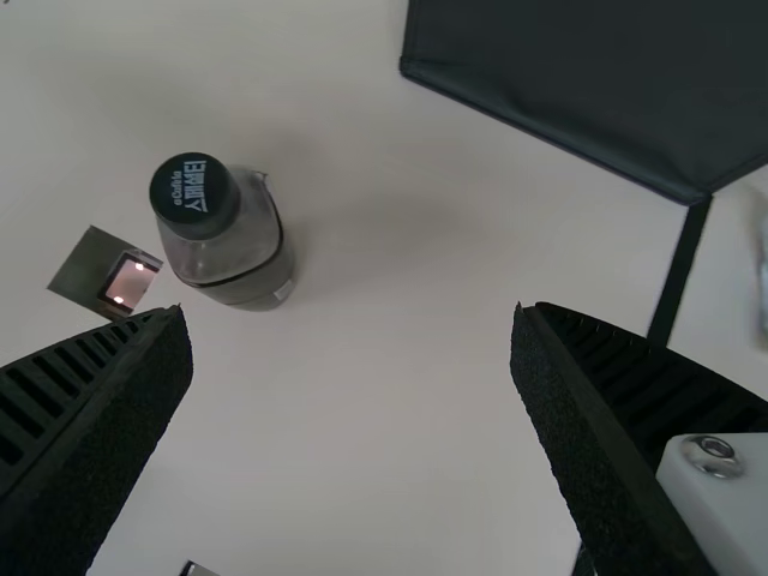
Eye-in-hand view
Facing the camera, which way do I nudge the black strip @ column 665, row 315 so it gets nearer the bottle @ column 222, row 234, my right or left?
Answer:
right
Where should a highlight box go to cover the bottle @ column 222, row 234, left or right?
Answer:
left
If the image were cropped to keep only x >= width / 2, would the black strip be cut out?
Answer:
no
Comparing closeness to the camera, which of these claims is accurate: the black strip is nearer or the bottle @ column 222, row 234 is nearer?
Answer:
the bottle is nearer
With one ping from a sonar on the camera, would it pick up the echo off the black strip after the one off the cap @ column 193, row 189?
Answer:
yes
